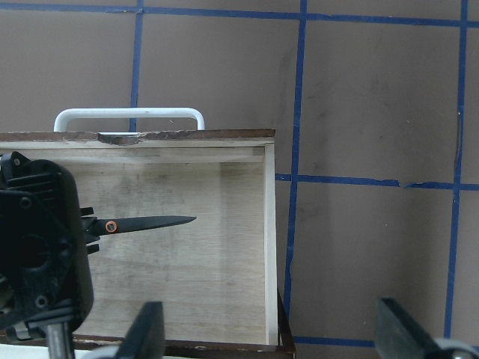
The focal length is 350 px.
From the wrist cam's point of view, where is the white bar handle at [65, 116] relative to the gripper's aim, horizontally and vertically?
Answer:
0.206 metres to the left and 0.105 metres up
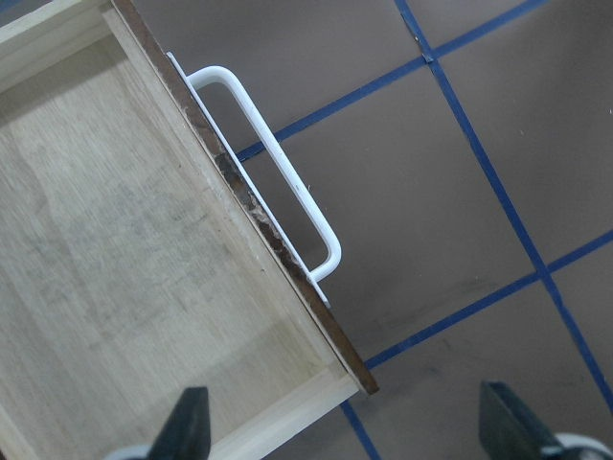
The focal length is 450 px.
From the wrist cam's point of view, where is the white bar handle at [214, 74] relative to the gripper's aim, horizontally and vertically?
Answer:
0.076 metres to the left and 0.148 metres up
